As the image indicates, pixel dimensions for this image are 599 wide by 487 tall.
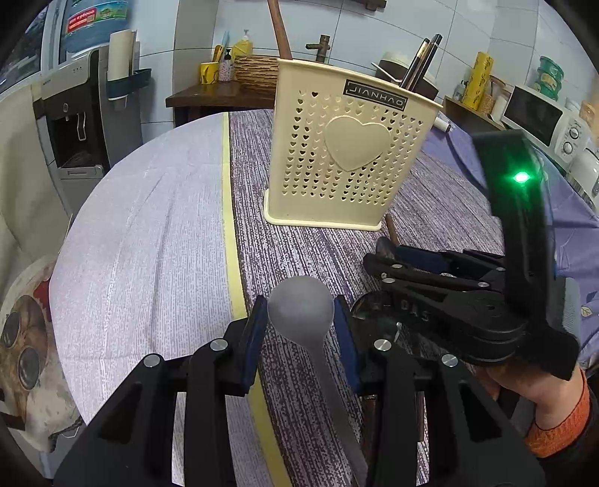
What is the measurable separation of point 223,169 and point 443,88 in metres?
1.37

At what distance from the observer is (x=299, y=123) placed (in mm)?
160

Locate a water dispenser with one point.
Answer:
(75, 124)

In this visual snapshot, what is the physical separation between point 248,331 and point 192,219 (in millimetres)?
170

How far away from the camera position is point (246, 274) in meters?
0.19

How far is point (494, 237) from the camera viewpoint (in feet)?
1.03

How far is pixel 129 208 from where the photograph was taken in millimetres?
214

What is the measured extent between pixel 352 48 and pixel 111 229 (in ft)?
4.05

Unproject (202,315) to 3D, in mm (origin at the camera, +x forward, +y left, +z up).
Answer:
(155, 72, -54)

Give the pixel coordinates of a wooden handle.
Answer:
(278, 30)

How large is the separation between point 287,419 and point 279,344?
55 mm

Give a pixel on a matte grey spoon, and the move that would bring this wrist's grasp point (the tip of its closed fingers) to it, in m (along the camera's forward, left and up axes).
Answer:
(300, 315), offset (-0.010, -0.001, -0.004)

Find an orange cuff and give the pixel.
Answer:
(560, 436)

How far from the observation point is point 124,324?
131 mm

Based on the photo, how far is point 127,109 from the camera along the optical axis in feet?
1.88

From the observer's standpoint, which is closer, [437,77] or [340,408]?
[340,408]

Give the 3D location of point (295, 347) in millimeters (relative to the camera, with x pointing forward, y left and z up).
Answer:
(153, 3, -75)

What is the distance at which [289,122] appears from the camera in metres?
0.16

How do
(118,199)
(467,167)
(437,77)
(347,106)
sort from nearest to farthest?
(347,106), (118,199), (467,167), (437,77)

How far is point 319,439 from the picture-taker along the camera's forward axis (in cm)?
10.7

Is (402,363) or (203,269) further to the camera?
(203,269)

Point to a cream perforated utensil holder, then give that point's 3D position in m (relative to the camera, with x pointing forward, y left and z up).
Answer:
(348,149), at (0.178, -0.041, 0.078)
